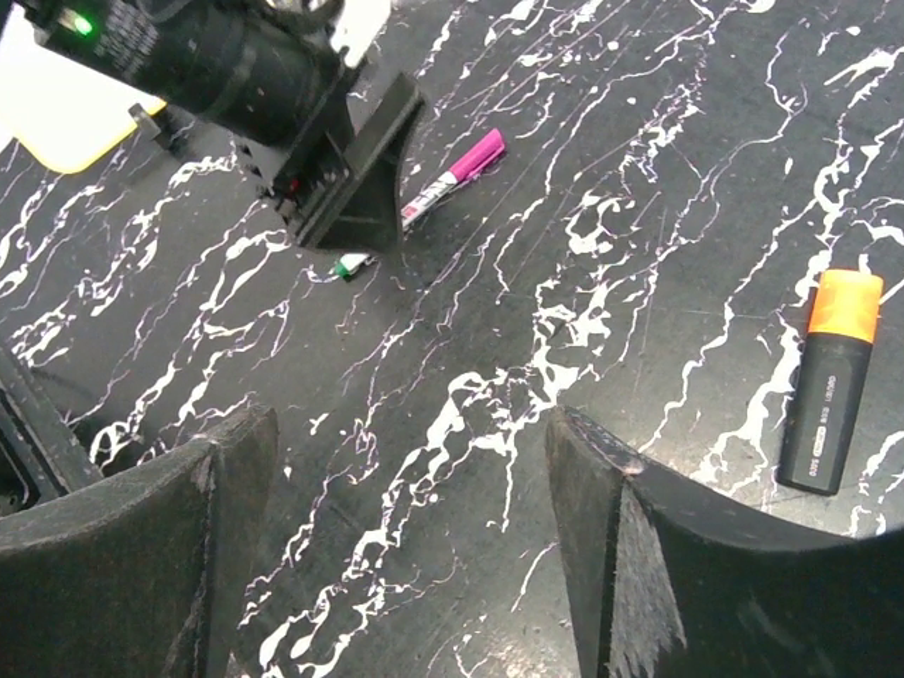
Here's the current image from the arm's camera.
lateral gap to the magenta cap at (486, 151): right 4.2 cm
